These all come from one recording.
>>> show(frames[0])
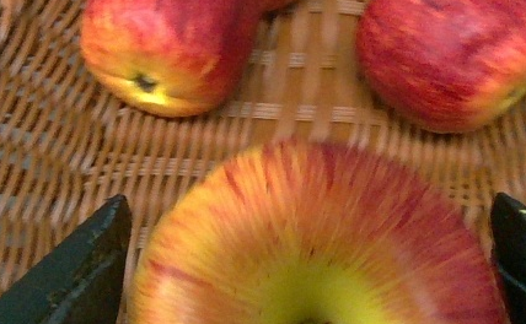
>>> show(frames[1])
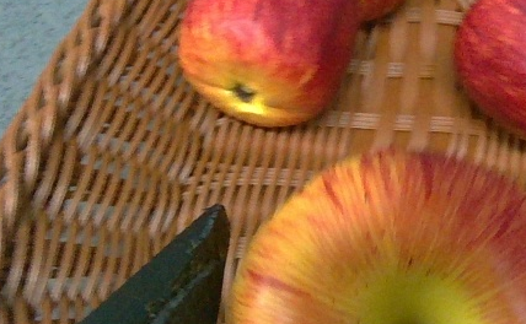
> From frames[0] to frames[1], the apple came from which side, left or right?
left
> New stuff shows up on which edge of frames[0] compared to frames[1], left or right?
right
